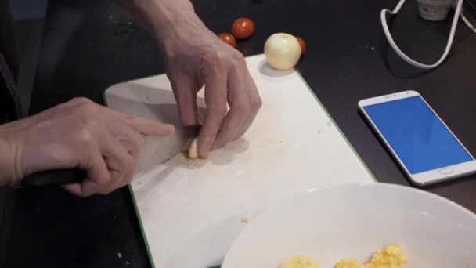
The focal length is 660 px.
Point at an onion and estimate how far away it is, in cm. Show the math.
Location: (282, 51)
Endpoints: (272, 34), (292, 67)
Size in the image = √((292 − 272)² + (67 − 34)²) = 39 px
Real size ≈ 6.0 cm
Distance = focal length × real size ÷ size in the image = 660 × 6.0 ÷ 39 = 101.5 cm
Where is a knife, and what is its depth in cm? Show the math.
Location: (146, 158)
Endpoints: (23, 186), (197, 133)
Size in the image = √((197 − 23)² + (186 − 133)²) = 182 px
Real size ≈ 25.1 cm
Distance = focal length × real size ÷ size in the image = 660 × 25.1 ÷ 182 = 91.0 cm
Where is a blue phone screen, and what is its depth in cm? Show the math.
Location: (416, 135)
Endpoints: (373, 104), (459, 163)
Size in the image = √((459 − 373)² + (163 − 104)²) = 104 px
Real size ≈ 15.2 cm
Distance = focal length × real size ÷ size in the image = 660 × 15.2 ÷ 104 = 96.5 cm
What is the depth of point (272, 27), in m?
1.161
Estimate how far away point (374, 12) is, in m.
1.201
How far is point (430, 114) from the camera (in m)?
0.991
